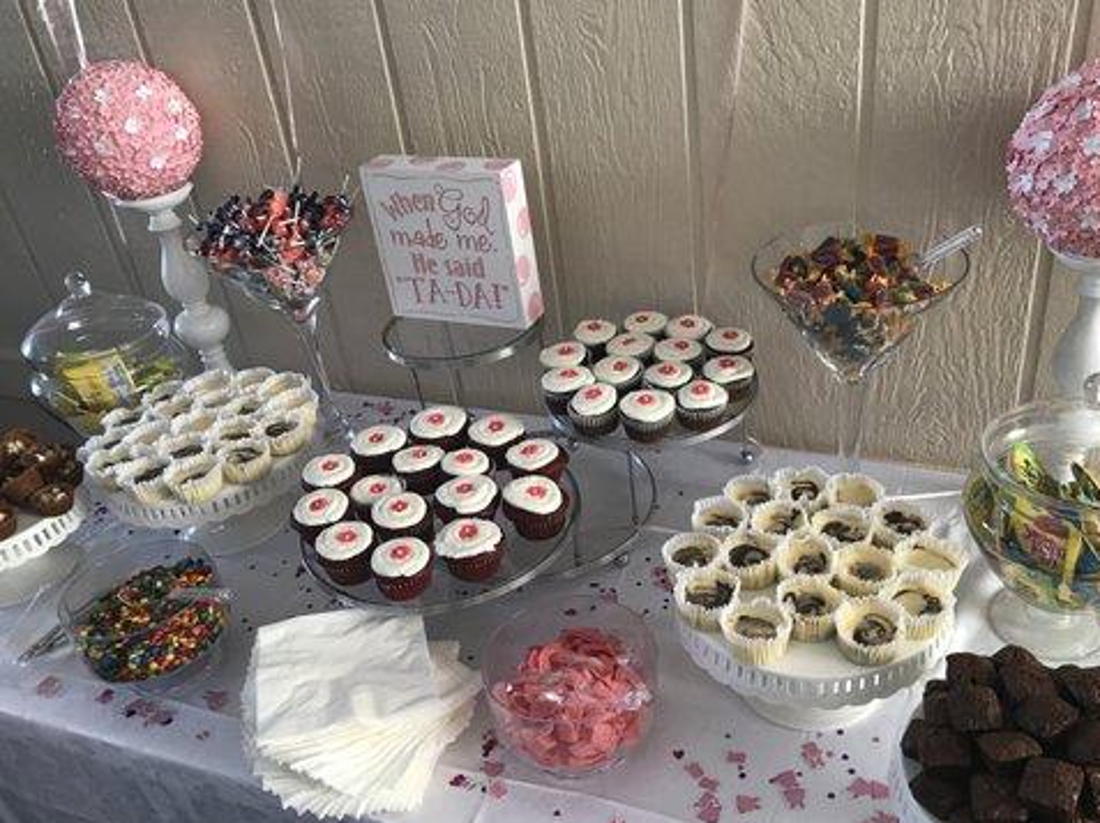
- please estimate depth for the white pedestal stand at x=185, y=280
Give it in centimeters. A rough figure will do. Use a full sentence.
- In camera coordinates, the white pedestal stand at x=185, y=280 has a depth of 200 centimeters.
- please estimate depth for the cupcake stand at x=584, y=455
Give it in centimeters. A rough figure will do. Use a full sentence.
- In camera coordinates, the cupcake stand at x=584, y=455 has a depth of 198 centimeters.
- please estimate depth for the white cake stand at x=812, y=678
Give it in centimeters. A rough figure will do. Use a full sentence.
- In camera coordinates, the white cake stand at x=812, y=678 has a depth of 145 centimeters.
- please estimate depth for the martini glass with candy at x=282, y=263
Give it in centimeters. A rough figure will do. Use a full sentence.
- In camera coordinates, the martini glass with candy at x=282, y=263 has a depth of 178 centimeters.
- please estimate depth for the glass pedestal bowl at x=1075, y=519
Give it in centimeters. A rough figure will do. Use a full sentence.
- In camera coordinates, the glass pedestal bowl at x=1075, y=519 has a depth of 143 centimeters.
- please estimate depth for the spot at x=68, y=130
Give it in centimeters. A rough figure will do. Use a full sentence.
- In camera coordinates, the spot at x=68, y=130 has a depth of 183 centimeters.
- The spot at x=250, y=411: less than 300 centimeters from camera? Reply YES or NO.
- YES
